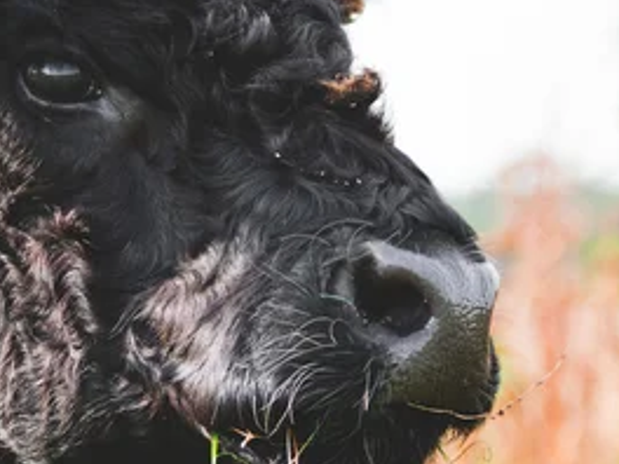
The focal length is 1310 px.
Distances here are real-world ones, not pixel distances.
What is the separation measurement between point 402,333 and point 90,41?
38.9 inches

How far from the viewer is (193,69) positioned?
9.60ft

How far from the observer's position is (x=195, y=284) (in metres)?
2.81

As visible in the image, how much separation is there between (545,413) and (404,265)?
3995 mm

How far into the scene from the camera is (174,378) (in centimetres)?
278

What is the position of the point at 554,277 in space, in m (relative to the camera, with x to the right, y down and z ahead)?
(1.22, 0.23, 6.64)

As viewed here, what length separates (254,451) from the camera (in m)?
2.77

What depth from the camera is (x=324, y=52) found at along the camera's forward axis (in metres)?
3.09

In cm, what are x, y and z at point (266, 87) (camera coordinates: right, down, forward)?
(-10, -32, 291)

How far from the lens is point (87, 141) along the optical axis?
9.66 feet

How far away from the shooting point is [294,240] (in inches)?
108

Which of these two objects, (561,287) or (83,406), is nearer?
(83,406)

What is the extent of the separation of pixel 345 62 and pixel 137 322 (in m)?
0.81

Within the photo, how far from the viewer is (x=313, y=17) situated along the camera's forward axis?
3.15 metres

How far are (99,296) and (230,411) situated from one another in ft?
1.40

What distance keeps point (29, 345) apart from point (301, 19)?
0.99 meters

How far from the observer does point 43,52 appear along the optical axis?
9.79 feet

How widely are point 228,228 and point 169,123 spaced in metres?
0.30

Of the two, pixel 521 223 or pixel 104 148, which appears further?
pixel 521 223

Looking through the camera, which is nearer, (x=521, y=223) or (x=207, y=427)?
(x=207, y=427)

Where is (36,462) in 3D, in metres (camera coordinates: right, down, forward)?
(-0.63, 0.53, 3.02)
